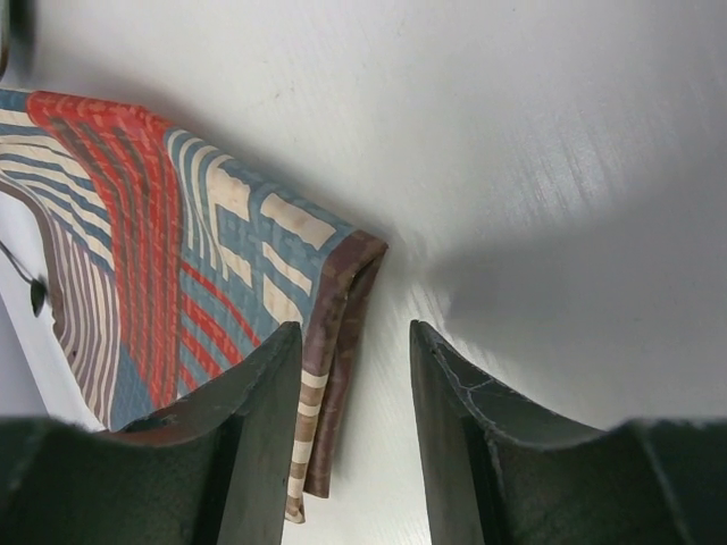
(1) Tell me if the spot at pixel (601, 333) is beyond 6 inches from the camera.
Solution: nope
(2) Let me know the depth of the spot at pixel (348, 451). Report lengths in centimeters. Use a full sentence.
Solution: The z-distance from the camera to the spot at pixel (348, 451) is 21 centimeters.
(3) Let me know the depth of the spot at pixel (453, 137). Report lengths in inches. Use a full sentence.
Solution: Looking through the camera, the spot at pixel (453, 137) is about 5 inches away.
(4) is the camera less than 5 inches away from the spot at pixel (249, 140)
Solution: nope
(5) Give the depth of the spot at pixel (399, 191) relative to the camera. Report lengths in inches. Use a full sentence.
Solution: The depth of the spot at pixel (399, 191) is 6 inches.
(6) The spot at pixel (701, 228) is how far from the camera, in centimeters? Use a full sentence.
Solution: Seen from the camera, the spot at pixel (701, 228) lies at a depth of 10 centimeters.
